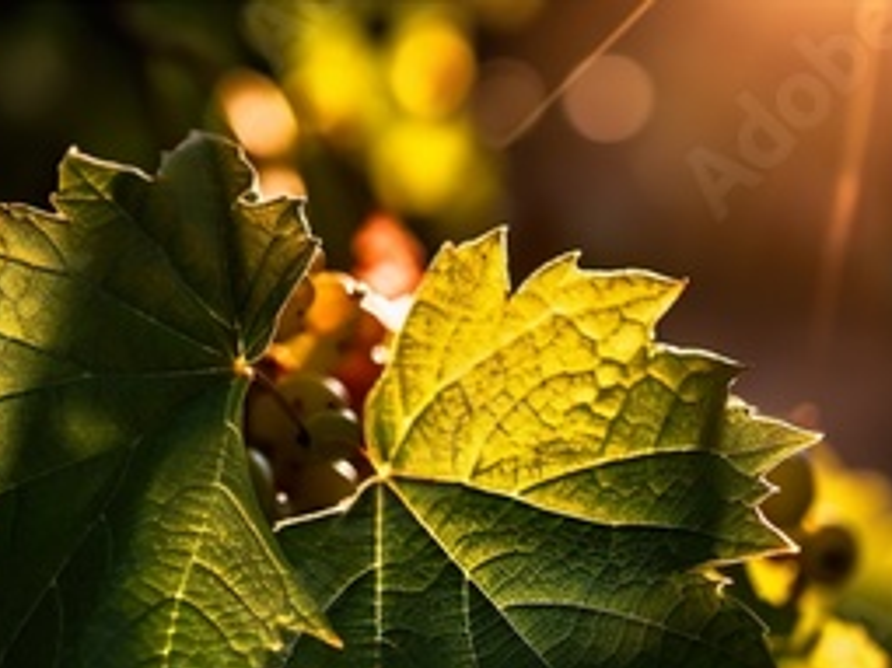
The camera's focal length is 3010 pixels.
The grape leaf located at 64,491 and the grape cluster located at 316,396: distance in millimeters? No need to be exact. Reply in plain English. Answer: Roughly 67 millimeters in a straight line.
